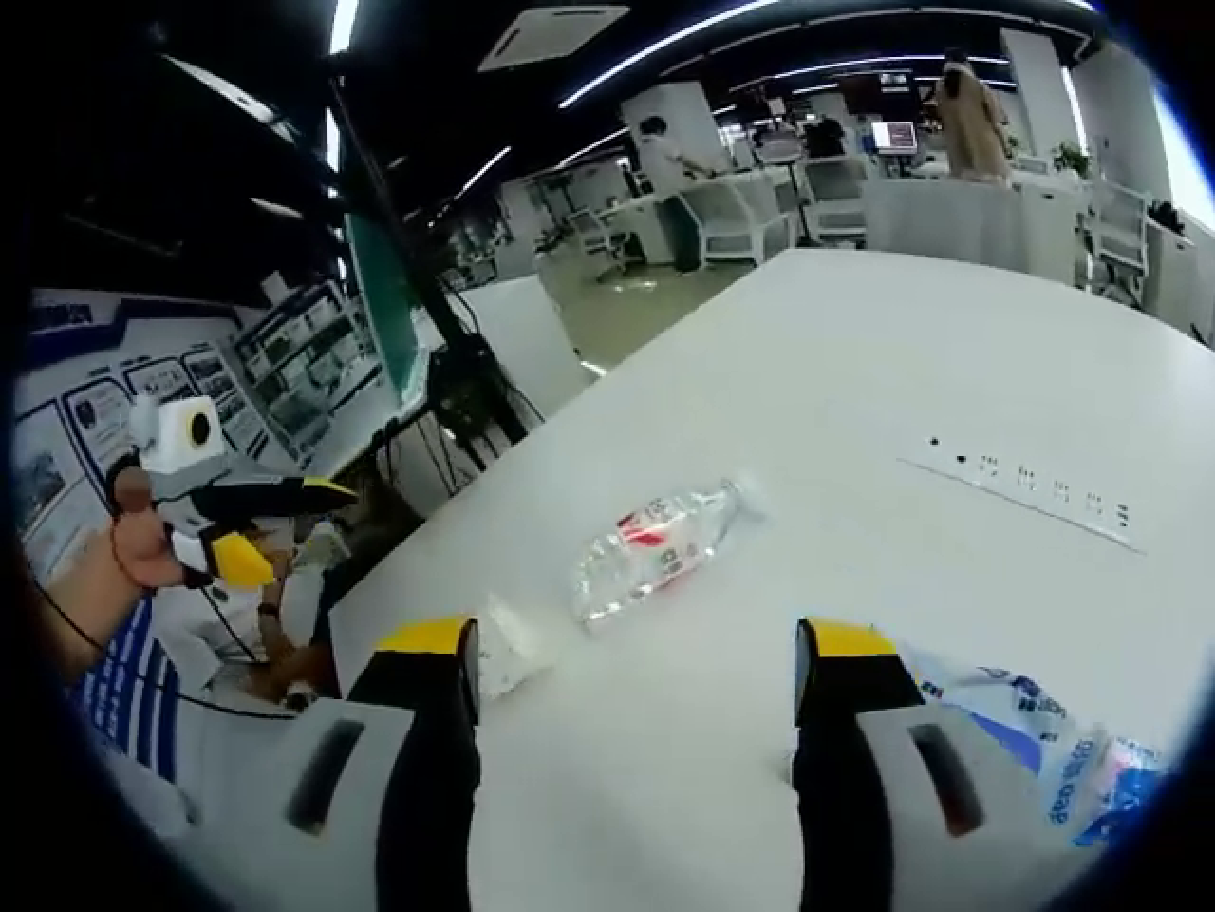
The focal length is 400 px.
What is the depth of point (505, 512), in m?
0.456
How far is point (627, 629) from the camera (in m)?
0.285
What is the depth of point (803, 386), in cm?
43.2
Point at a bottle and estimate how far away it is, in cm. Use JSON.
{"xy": [665, 540], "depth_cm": 27.6}
